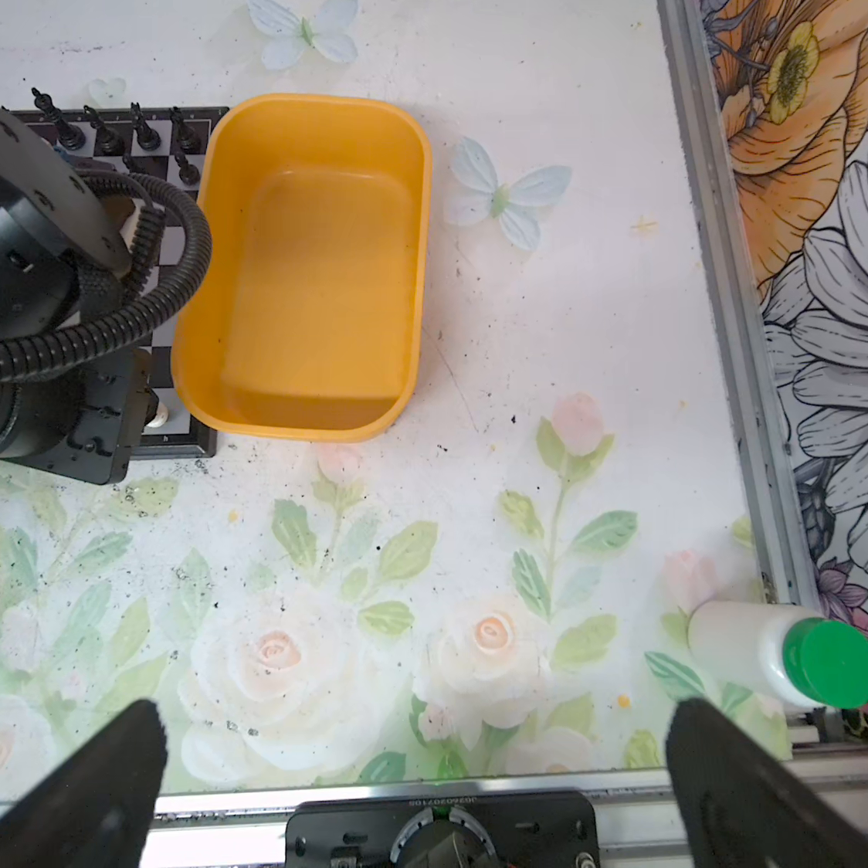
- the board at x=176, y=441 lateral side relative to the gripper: left
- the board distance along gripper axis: 11 inches
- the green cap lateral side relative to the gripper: right
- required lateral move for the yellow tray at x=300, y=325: left
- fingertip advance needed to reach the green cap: 5 inches
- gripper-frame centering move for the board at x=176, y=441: 7 inches left, 4 inches down
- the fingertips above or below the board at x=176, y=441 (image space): below
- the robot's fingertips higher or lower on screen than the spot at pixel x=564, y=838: higher
